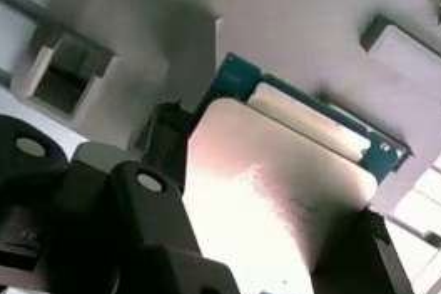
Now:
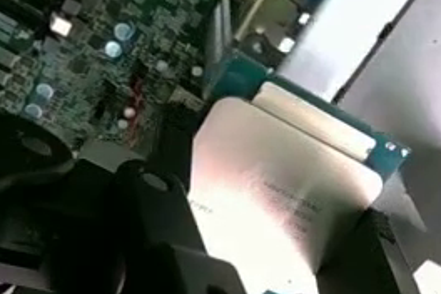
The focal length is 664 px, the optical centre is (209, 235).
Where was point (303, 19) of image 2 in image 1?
out of view
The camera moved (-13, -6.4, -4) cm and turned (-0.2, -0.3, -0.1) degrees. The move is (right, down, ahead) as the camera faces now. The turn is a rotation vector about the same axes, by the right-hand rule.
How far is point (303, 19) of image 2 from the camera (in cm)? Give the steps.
In image 1: out of view, so can't triangulate
Estimated depth ≈ 20.0 cm
